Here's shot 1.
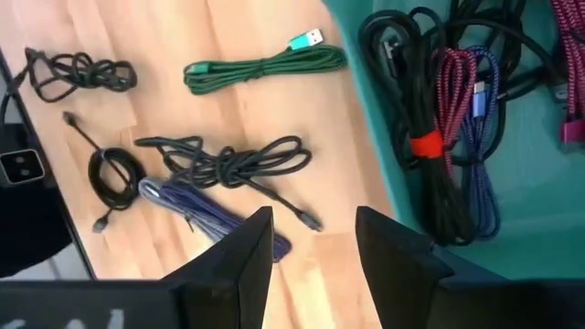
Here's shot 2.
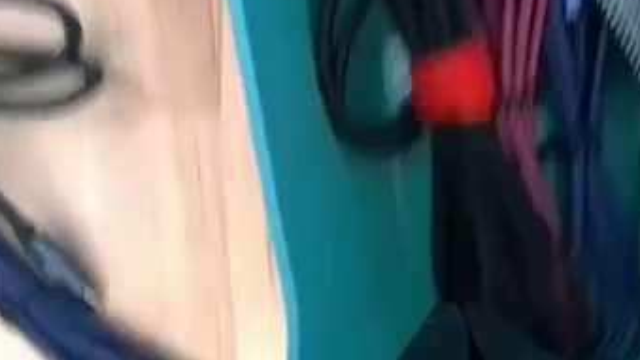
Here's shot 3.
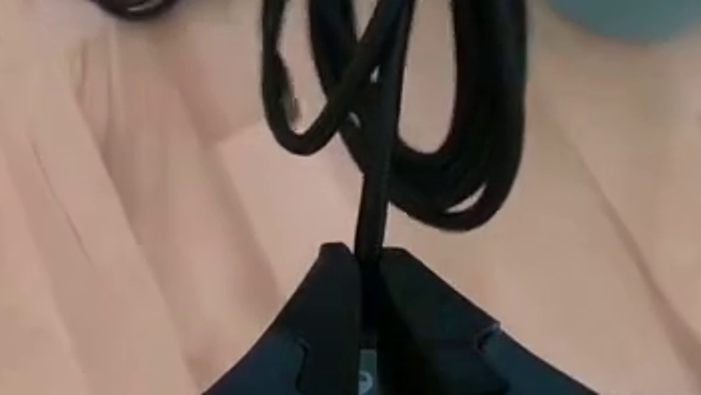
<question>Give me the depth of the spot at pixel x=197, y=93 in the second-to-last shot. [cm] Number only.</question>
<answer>21.3</answer>
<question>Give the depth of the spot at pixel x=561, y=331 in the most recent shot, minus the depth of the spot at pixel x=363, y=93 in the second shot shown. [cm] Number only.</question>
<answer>7.2</answer>
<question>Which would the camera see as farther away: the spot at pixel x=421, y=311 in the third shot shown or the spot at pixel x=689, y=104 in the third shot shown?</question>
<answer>spot at pixel x=689, y=104 in the third shot shown</answer>
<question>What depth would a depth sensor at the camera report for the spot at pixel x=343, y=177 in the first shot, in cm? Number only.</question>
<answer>29.0</answer>
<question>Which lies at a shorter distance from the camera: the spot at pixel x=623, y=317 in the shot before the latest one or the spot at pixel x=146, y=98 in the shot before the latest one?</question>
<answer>spot at pixel x=623, y=317 in the shot before the latest one</answer>
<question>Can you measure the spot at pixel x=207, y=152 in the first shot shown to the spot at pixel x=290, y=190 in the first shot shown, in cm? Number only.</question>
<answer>10.6</answer>
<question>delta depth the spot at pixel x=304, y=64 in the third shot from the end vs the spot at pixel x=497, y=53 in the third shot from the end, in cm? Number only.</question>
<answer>4.9</answer>
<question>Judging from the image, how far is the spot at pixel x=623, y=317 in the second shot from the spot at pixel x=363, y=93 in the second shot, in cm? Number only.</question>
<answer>10.2</answer>
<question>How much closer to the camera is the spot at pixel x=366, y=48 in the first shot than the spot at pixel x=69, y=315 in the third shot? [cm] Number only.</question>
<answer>8.7</answer>
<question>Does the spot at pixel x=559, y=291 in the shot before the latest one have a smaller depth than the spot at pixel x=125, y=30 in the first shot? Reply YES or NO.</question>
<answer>YES</answer>
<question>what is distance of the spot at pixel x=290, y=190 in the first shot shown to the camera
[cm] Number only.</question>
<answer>31.3</answer>
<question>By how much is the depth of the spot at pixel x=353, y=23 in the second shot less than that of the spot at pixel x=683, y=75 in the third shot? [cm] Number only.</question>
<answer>8.3</answer>
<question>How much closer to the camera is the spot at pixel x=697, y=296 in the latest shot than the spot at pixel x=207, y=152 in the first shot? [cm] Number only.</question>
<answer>8.3</answer>
